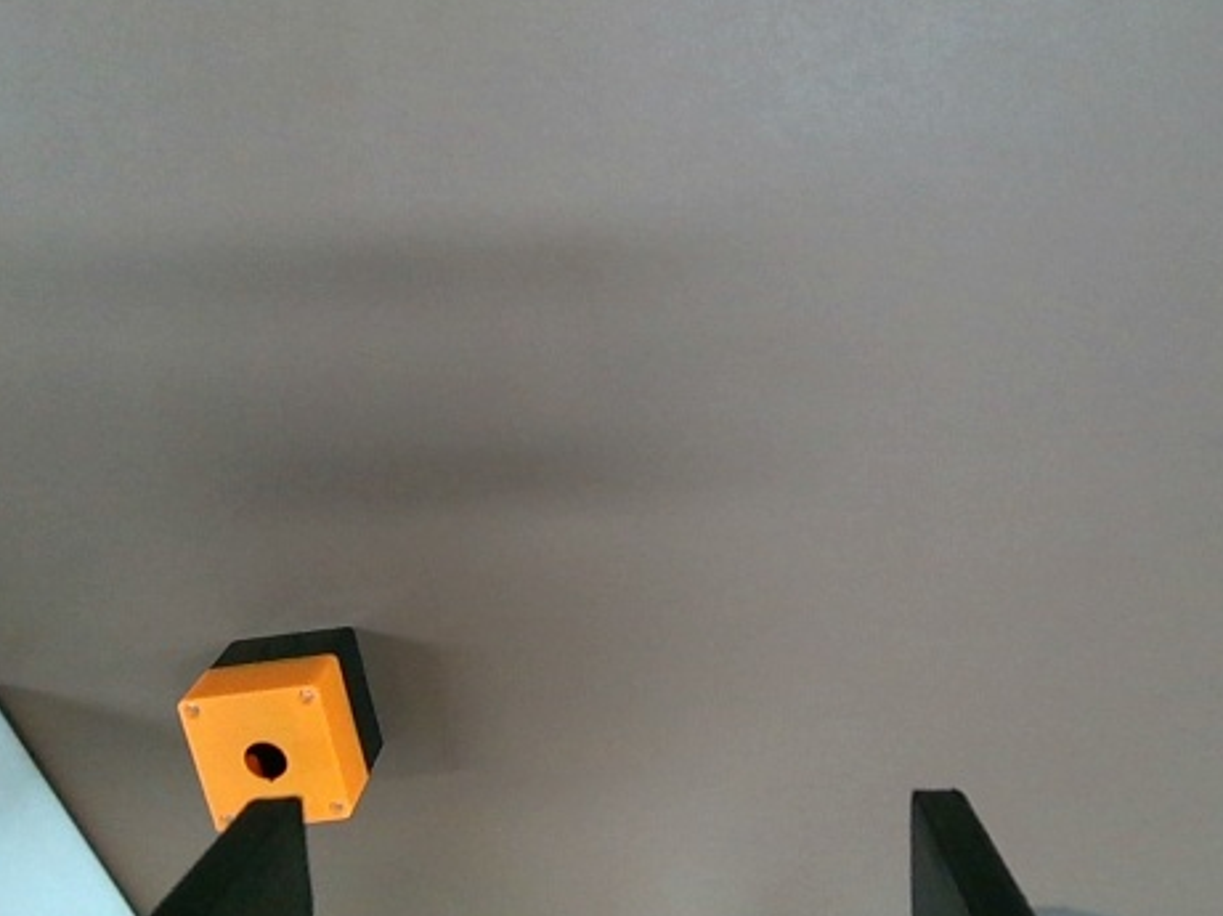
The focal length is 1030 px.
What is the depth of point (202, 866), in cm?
13.0
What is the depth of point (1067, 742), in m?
0.578
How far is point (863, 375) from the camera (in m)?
0.518
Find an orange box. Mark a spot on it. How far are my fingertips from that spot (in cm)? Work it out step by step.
Where the fingertips would meet: at (609, 808), depth: about 16.4 cm
Orange box: at (266, 723), depth: about 50.3 cm
Forward = object depth - fingertip depth = 50.3 - 16.4 = 33.9 cm
Right of the fingertips: about -19.2 cm
Down from the fingertips: about 8.3 cm
Total distance = sqrt(forward^2 + right^2 + down^2) = sqrt(33.9^2 + (-19.2)^2 + 8.3^2) = 39.8 cm
